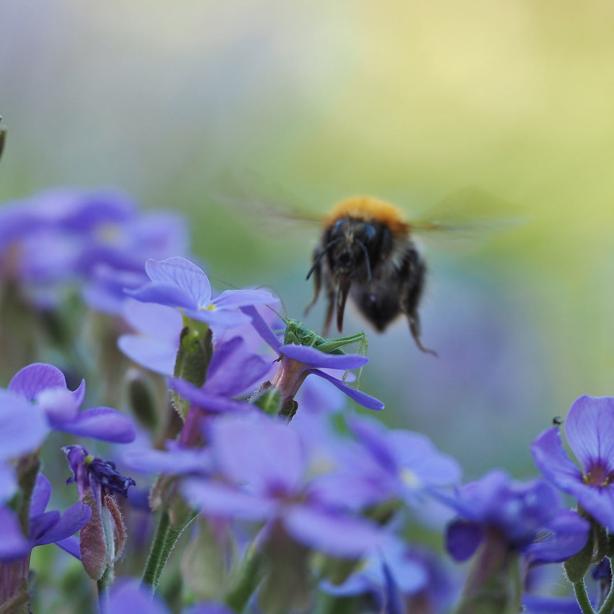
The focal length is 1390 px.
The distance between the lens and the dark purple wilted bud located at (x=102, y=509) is 13 centimeters.
